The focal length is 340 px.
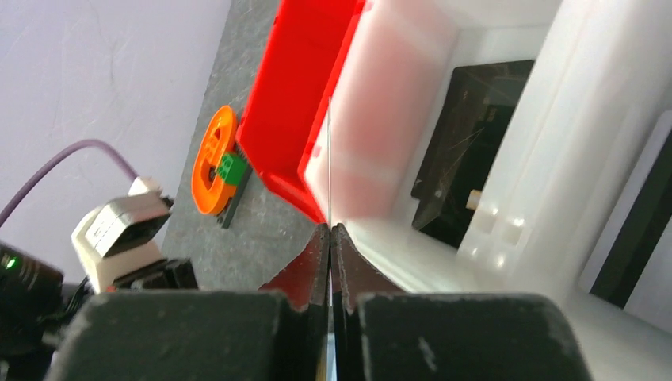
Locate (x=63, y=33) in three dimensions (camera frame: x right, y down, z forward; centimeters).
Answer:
(-45.1, -26.2, 56.5)

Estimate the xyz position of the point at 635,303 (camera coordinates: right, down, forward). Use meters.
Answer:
(0.130, 0.048, 0.146)

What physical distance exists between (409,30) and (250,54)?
0.373 metres

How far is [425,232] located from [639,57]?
0.137 meters

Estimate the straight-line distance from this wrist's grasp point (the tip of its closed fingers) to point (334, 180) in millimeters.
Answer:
64

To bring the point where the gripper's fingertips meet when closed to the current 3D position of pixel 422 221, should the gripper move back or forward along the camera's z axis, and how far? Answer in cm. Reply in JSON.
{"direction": "forward", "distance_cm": 8.2}

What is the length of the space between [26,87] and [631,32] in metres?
0.756

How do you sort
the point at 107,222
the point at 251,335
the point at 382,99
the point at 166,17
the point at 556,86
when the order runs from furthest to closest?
the point at 166,17 > the point at 107,222 > the point at 382,99 > the point at 556,86 > the point at 251,335

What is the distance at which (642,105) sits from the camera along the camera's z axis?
148 mm

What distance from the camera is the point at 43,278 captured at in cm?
25.7

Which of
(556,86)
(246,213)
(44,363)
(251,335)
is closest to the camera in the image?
(251,335)

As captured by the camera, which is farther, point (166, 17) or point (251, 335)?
point (166, 17)

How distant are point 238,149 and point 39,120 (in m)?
0.401

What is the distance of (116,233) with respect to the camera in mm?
233

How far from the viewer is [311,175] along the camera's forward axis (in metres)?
0.208

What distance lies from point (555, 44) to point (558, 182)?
0.047 m

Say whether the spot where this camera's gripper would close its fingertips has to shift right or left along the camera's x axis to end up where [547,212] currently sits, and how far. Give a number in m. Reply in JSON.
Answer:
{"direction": "right", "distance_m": 0.071}

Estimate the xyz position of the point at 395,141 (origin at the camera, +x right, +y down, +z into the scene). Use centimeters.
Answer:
(4.1, -3.4, 23.0)

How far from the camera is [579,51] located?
0.356 feet

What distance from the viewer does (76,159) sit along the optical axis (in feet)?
2.025

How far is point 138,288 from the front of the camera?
0.241 m

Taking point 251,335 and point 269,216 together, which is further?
point 269,216

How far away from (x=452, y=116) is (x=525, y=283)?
0.445ft

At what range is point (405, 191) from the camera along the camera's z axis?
0.250 meters

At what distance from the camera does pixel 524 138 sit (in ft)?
0.381

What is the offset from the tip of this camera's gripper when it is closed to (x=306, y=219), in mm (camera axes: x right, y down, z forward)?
(-26, 10, 184)
